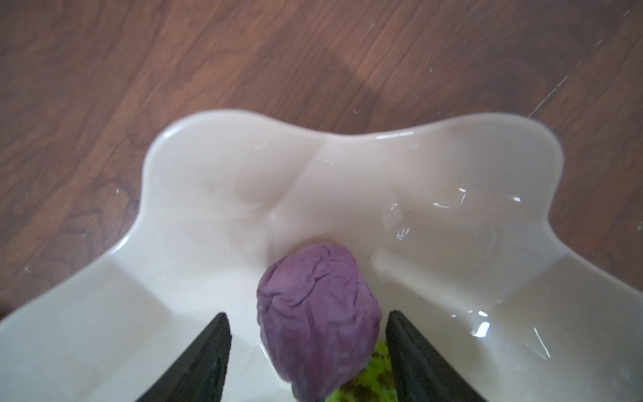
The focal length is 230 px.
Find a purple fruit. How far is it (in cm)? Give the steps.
Pixel: (318, 307)
Edges: (266, 347), (371, 292)
Size in the image = √((371 - 266)² + (347 - 292)²) = 119 px
Real size ≈ 4.8 cm
Depth = focal length · real size / size in the image = 230 · 4.8 / 119 = 9.3 cm
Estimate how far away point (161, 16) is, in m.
0.12
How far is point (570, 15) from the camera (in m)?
0.13
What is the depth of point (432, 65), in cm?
12.7
